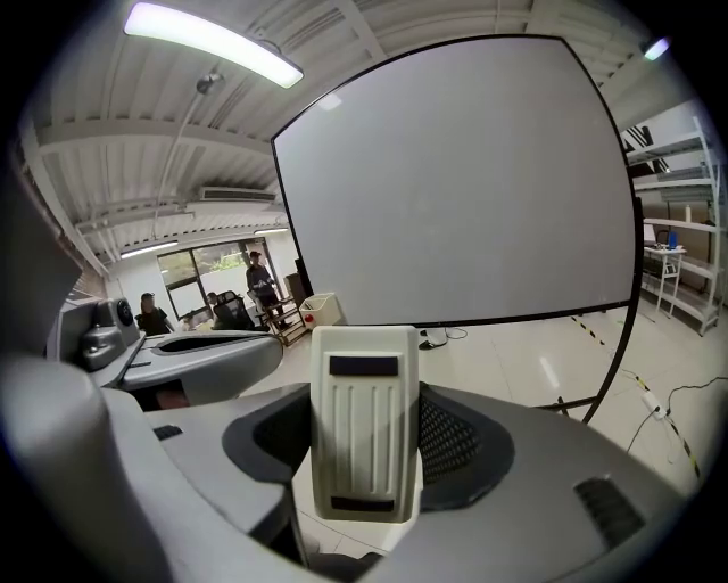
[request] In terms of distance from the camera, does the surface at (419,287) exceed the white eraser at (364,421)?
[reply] Yes
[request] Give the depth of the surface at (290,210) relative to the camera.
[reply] 61.7 centimeters
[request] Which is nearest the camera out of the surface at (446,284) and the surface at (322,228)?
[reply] The surface at (446,284)
